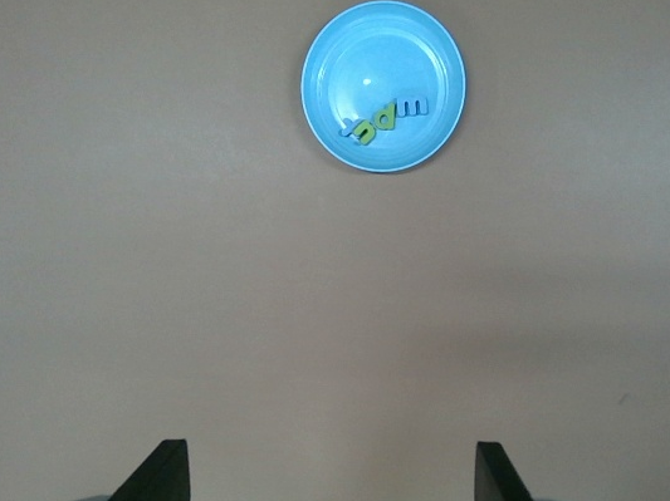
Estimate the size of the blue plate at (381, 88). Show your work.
Actual size ≈ 19.8 cm
Edge pixels: (324, 145), (442, 26)
Apparent size = √((442 − 324)² + (145 − 26)²) = 168 px
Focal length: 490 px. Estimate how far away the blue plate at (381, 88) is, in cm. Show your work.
Distance from the camera = focal length × actual size / apparent size = 490 × 19.8 / 168 = 57.8 cm
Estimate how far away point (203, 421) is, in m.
0.697
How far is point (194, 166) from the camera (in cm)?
63.6
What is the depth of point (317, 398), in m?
0.686
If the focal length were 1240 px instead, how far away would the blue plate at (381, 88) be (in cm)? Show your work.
Distance from the camera = focal length × actual size / apparent size = 1240 × 19.8 / 168 = 146.1 cm
